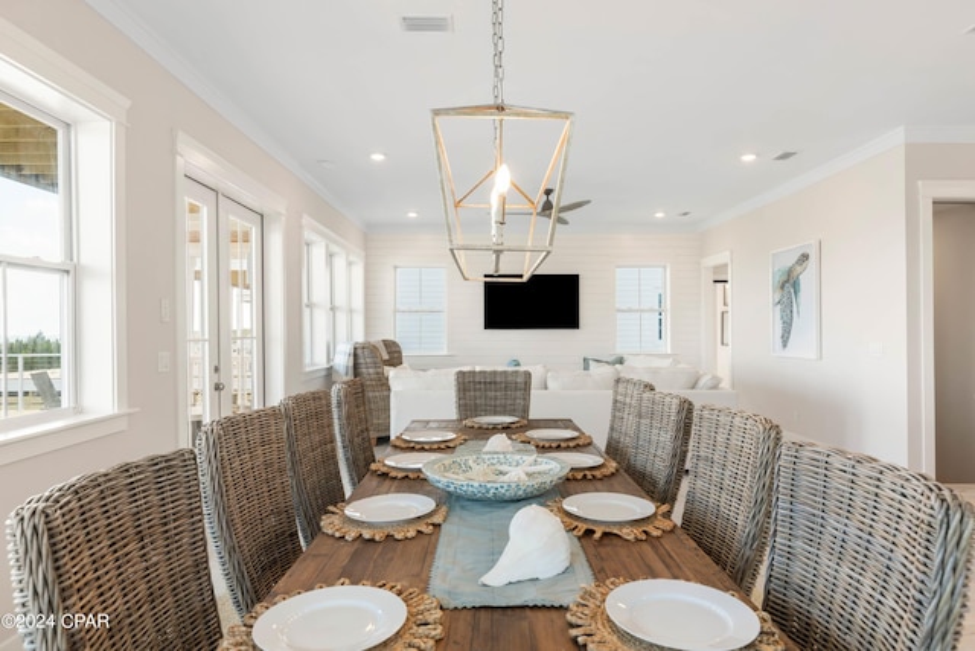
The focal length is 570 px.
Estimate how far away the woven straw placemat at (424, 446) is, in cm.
233.0
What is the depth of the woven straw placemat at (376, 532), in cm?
137.3
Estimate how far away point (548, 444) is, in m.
2.342
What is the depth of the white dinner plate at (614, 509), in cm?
148.1
